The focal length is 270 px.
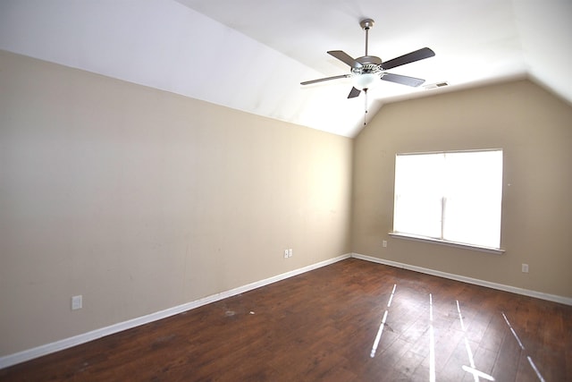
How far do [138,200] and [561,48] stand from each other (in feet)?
13.9

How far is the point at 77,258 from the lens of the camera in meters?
2.46

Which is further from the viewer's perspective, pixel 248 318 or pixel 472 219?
pixel 472 219

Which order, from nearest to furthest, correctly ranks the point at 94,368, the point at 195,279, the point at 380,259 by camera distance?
the point at 94,368 < the point at 195,279 < the point at 380,259

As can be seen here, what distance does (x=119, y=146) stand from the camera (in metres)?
2.66

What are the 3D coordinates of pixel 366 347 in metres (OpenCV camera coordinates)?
(0.75, 1.45, 2.53)

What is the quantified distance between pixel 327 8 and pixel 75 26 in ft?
6.80

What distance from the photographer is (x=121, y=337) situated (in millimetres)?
2592

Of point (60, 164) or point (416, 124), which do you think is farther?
point (416, 124)

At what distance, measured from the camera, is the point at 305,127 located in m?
4.65

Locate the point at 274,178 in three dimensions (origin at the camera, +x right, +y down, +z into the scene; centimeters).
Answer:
(-17, -19, 415)

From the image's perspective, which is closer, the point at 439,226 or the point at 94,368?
the point at 94,368

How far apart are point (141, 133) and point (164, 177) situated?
497 mm

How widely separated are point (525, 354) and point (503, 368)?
1.26 ft

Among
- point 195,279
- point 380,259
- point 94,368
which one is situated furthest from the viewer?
point 380,259

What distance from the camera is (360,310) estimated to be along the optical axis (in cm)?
328

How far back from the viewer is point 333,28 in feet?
8.84

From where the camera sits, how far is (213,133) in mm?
3389

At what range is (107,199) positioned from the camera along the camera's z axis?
261cm

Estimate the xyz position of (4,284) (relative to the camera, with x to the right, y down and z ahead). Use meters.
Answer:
(-2.19, 0.72, 2.13)

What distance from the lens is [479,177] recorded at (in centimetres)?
429

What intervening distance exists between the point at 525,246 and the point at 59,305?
219 inches

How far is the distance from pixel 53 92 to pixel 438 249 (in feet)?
17.8
